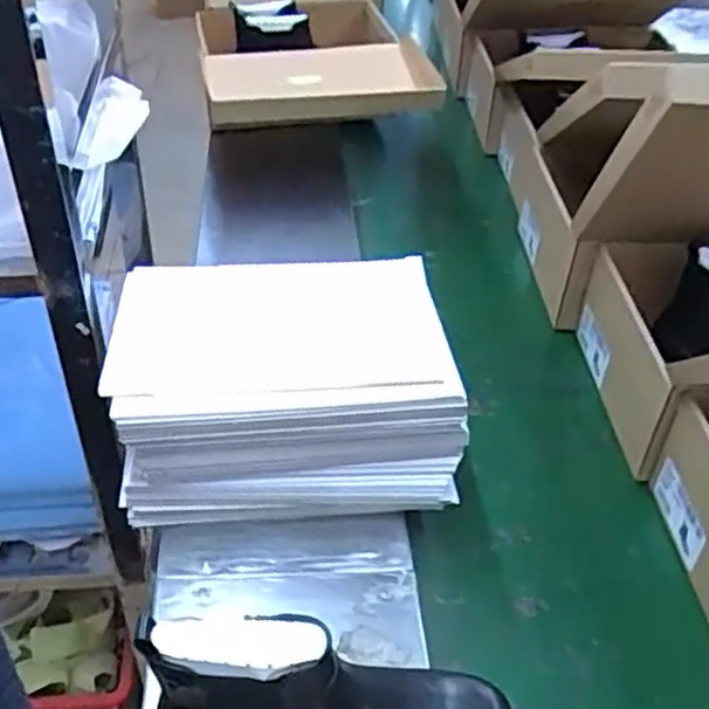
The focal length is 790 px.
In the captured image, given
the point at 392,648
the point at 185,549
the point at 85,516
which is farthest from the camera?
the point at 85,516

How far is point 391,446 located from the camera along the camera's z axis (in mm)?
709

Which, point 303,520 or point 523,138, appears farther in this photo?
point 523,138

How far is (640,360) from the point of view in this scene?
949 millimetres

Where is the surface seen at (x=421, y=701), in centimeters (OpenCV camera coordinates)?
(4.7, 24.7, 55.8)

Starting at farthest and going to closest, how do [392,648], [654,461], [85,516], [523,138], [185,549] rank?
1. [523,138]
2. [85,516]
3. [654,461]
4. [185,549]
5. [392,648]

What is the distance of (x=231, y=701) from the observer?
19.15 inches

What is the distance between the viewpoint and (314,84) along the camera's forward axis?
48.98 inches

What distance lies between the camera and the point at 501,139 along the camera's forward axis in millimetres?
1399

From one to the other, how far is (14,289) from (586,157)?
731mm

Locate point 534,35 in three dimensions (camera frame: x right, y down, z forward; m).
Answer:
(0.324, -0.581, 1.517)

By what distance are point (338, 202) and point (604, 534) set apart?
73.8 centimetres

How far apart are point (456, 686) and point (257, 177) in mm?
1081

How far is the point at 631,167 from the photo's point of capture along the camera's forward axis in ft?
2.764

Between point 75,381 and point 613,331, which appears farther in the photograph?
point 613,331

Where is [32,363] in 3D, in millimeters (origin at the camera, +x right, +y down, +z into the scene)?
(-406, 11, 962)

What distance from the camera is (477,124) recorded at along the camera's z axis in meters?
1.478

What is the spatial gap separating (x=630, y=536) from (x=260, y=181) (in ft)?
3.099

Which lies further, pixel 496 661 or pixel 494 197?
pixel 494 197

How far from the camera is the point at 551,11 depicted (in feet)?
4.738

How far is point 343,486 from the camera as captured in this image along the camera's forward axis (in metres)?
0.725

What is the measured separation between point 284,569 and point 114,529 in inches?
13.09

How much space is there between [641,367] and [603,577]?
0.977 feet
